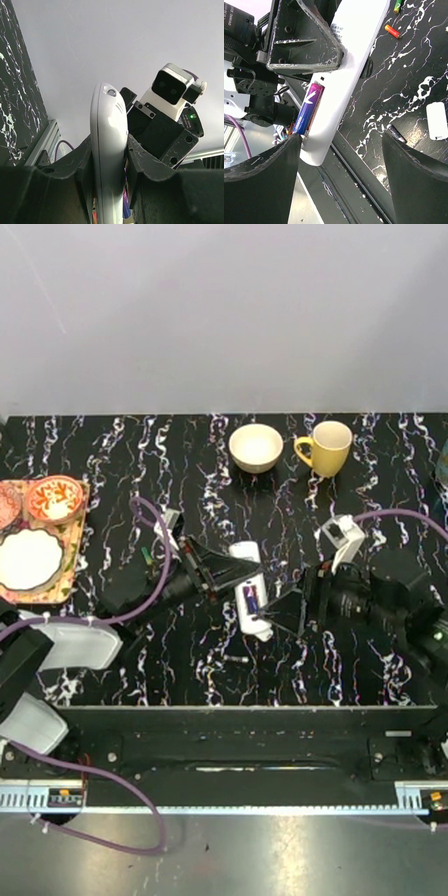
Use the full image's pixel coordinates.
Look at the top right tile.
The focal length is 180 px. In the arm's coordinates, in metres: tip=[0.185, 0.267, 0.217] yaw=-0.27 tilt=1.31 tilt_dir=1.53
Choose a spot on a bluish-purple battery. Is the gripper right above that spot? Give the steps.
Bluish-purple battery: at (307, 108)
Spot straight below the gripper: (342, 137)
Gap right in the image ≈ -0.012 m
Gap up in the image ≈ 0.022 m
Image right, in the arm's axes = (cos(yaw), sin(yaw)) = (cos(-0.27), sin(-0.27)) = (0.964, -0.267)
Image up, in the arm's axes = (-sin(yaw), cos(yaw)) = (0.267, 0.964)
Move = gap right × image right + gap up × image up = -0.012 × (0.964, -0.267) + 0.022 × (0.267, 0.964) = (-0.006, 0.024) m
New position = tip + move = (0.185, 0.267) + (-0.006, 0.024) = (0.179, 0.291) m
Distance to move = √((-0.006)² + 0.024²) = 0.025 m
Lined up (within 0.02 m)? 0.025 ≥ 0.02, so no
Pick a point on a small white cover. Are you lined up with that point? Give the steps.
Small white cover: at (437, 120)
Spot straight below the gripper: (342, 137)
Gap right in the image ≈ 0.030 m
Gap up in the image ≈ 0.055 m
Image right, in the arm's axes = (cos(yaw), sin(yaw)) = (cos(-0.27), sin(-0.27)) = (0.964, -0.267)
Image up, in the arm's axes = (-sin(yaw), cos(yaw)) = (0.267, 0.964)
Move = gap right × image right + gap up × image up = 0.030 × (0.964, -0.267) + 0.055 × (0.267, 0.964) = (0.044, 0.045) m
New position = tip + move = (0.185, 0.267) + (0.044, 0.045) = (0.229, 0.312) m
Distance to move = √(0.044² + 0.045²) = 0.063 m
Lined up (within 0.02 m)? 0.063 ≥ 0.02, so no
